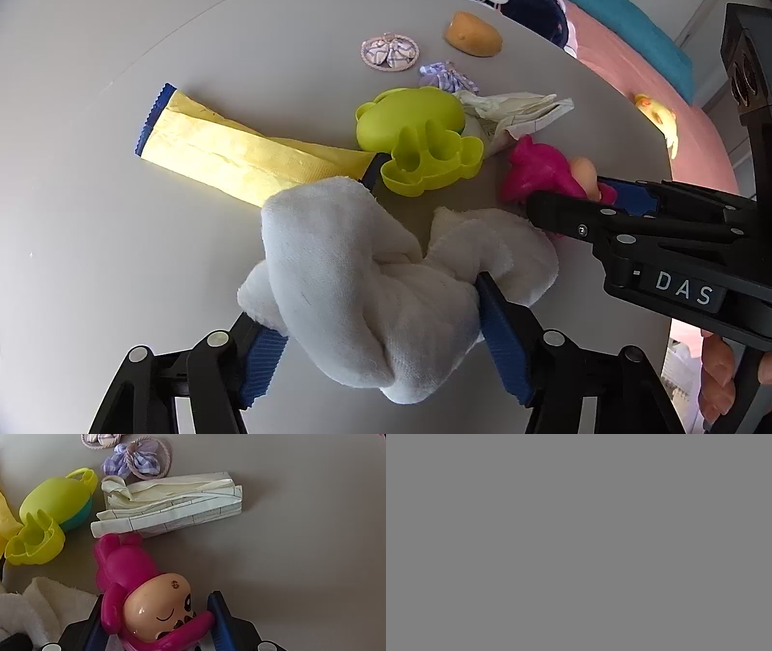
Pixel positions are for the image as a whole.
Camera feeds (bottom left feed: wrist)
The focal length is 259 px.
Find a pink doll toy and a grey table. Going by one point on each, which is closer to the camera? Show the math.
Pink doll toy: pixel (142, 602), depth ≈ 9.4 cm
Grey table: pixel (307, 514), depth ≈ 13.3 cm
Comparison: 9.4 < 13.3
Answer: pink doll toy
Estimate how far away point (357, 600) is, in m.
0.107
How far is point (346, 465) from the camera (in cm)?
14.0
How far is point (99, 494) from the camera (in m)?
0.165
